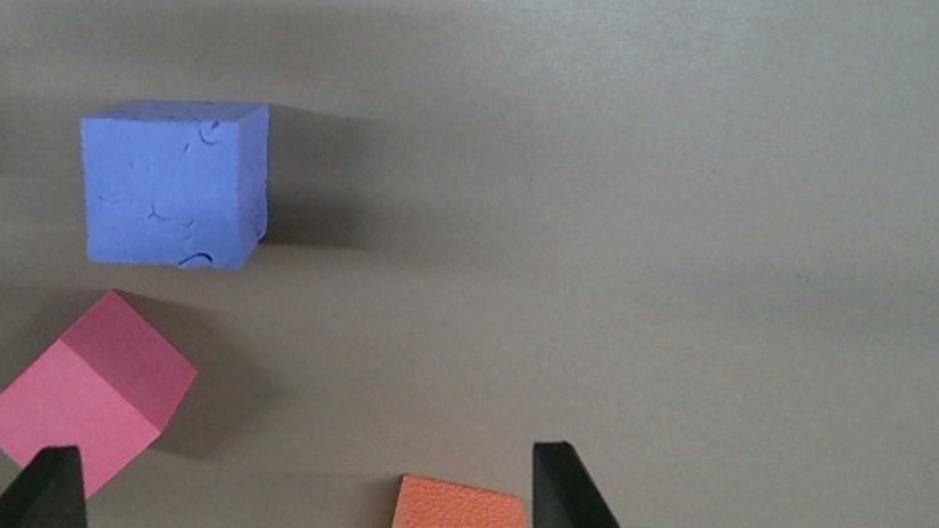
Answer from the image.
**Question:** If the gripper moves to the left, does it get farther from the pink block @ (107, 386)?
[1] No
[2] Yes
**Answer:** 1

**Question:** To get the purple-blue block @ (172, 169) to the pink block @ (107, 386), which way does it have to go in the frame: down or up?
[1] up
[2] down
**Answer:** 2

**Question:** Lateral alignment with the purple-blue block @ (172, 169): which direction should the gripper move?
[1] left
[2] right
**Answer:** 1

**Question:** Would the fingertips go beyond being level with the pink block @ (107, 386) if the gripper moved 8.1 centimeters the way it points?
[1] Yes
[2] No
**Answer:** 2

